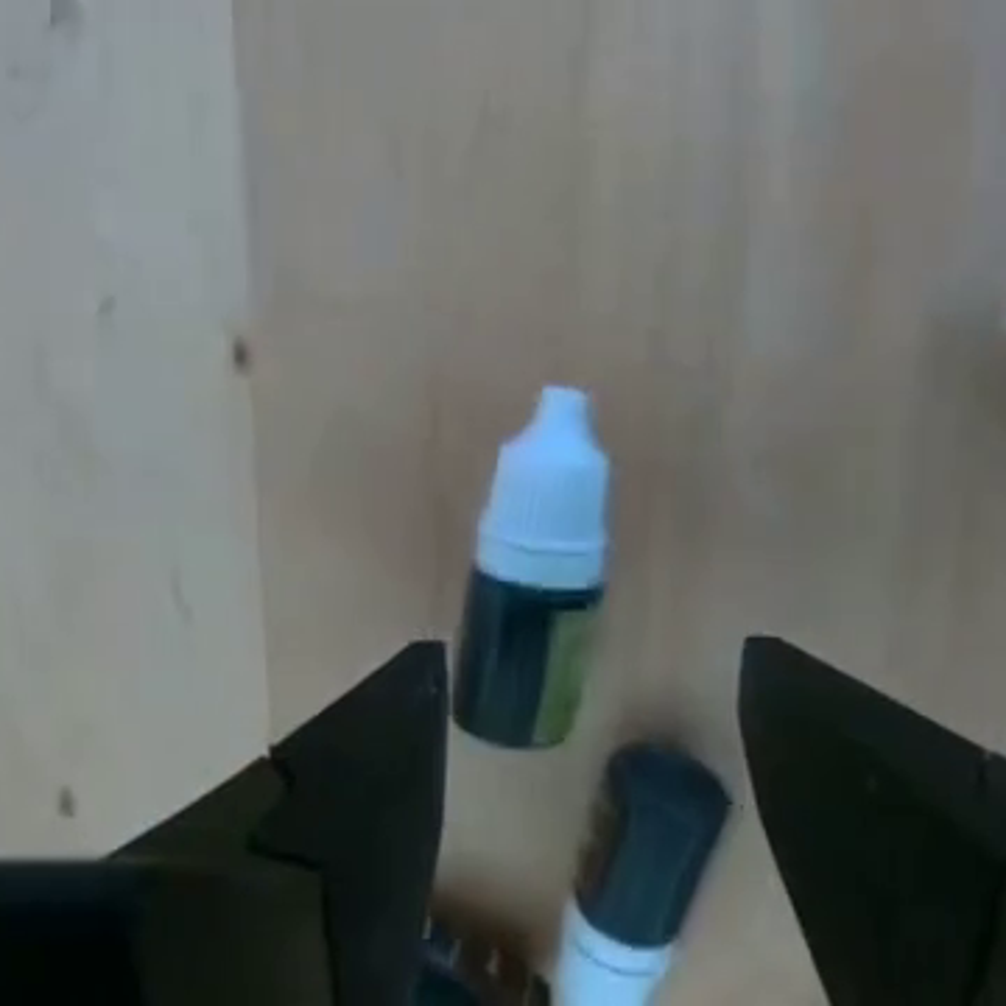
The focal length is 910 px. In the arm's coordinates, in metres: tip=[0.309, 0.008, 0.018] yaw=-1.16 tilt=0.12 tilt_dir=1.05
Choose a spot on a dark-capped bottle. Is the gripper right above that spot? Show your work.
Dark-capped bottle: pixel (635, 864)
Where the gripper would land: (587, 637)
Offset right in the picture ~ 0.007 m
Offset up in the picture ~ -0.036 m
Picture right, in the arm's axes = (cos(yaw), sin(yaw)) = (cos(-1.16), sin(-1.16)) = (0.399, -0.917)
Picture up, in the arm's axes = (-sin(yaw), cos(yaw)) = (0.917, 0.399)
Move = offset right * picture right + offset up * picture up = 0.007 * (0.399, -0.917) + (-0.036) * (0.917, 0.399) = (-0.030, -0.021) m
Goal = tip + move = (0.309, 0.008) + (-0.030, -0.021) = (0.279, -0.013) m
Distance to move = sqrt((-0.030)**2 + (-0.021)**2) = 0.037 m
Lined up (within 0.02 m)? 0.037 >= 0.02, so no
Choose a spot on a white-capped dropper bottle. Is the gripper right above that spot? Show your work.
White-capped dropper bottle: pixel (540, 571)
Where the gripper would land: (587, 637)
Offset right in the picture ~ -0.007 m
Offset up in the picture ~ 0.009 m
Picture right, in the arm's axes = (cos(yaw), sin(yaw)) = (cos(-1.16), sin(-1.16)) = (0.399, -0.917)
Picture up, in the arm's axes = (-sin(yaw), cos(yaw)) = (0.917, 0.399)
Move = offset right * picture right + offset up * picture up = -0.007 * (0.399, -0.917) + 0.009 * (0.917, 0.399) = (0.005, 0.010) m
Goal = tip + move = (0.309, 0.008) + (0.005, 0.010) = (0.314, 0.018) m
Distance to move = sqrt(0.005**2 + 0.010**2) = 0.011 m
Lined up (within 0.02 m)? 0.011 < 0.02, so yes
